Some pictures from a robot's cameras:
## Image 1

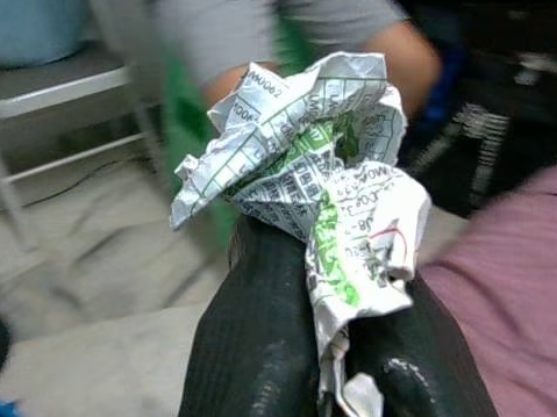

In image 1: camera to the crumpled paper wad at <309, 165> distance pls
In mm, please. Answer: 77 millimetres
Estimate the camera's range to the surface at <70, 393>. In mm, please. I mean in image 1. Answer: 906 millimetres
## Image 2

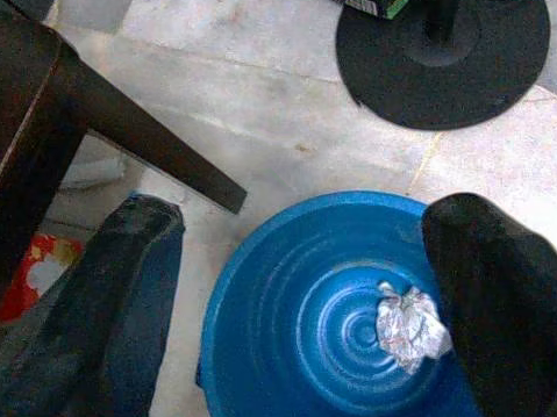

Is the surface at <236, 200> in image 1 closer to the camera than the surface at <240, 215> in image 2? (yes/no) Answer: Yes
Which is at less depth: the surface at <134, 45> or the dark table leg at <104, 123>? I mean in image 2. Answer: The dark table leg at <104, 123>
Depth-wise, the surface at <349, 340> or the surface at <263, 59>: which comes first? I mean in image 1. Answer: The surface at <349, 340>
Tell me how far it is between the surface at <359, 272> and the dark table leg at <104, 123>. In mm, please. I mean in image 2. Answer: 391 millimetres
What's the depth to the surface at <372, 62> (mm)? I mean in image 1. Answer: 84 millimetres
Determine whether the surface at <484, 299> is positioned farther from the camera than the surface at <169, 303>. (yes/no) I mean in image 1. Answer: No
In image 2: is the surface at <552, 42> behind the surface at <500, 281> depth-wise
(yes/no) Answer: Yes
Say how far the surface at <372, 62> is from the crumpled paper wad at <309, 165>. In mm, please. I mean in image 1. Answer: 24 millimetres
